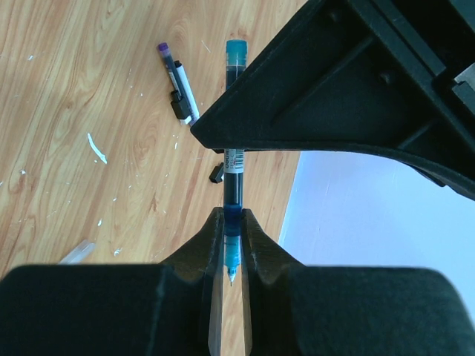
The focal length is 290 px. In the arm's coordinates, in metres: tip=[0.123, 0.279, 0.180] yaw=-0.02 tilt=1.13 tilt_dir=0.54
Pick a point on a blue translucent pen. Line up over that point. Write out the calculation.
Blue translucent pen: pixel (236, 47)
Where the gripper would land: (43, 164)
Gap right in the picture ~ 0.004 m
Gap up in the picture ~ 0.079 m
Picture right, in the arm's axes = (cos(yaw), sin(yaw)) = (cos(-0.02), sin(-0.02)) = (1.000, -0.020)
Picture up, in the arm's axes = (-sin(yaw), cos(yaw)) = (0.020, 1.000)
Move = gap right * picture right + gap up * picture up = 0.004 * (1.000, -0.020) + 0.079 * (0.020, 1.000) = (0.006, 0.079) m
New position = tip + move = (0.123, 0.279) + (0.006, 0.079) = (0.129, 0.358) m
Distance to move = sqrt(0.006**2 + 0.079**2) = 0.079 m
Lined up to begin with (within 0.02 m)? 0.079 >= 0.02, so no
